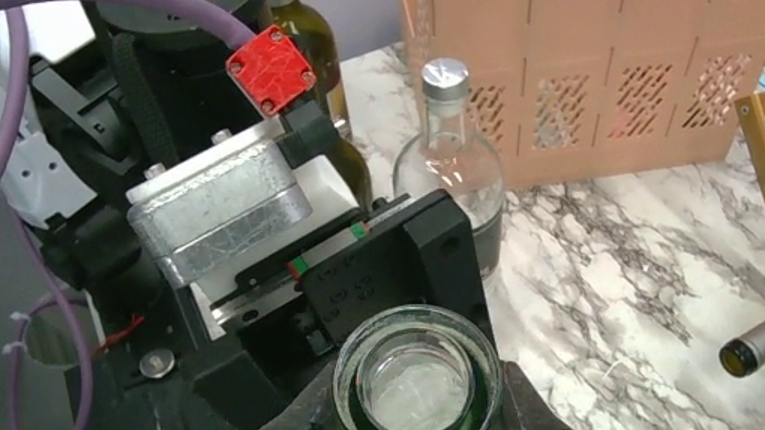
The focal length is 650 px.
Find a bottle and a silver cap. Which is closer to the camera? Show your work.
Bottle: pixel (450, 159), depth ~ 50.0 cm
Silver cap: pixel (446, 75), depth ~ 44.7 cm
Comparison: 44.7 < 50.0
Answer: silver cap
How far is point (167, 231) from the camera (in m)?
0.163
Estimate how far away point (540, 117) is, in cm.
63.0
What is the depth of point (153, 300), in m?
0.604
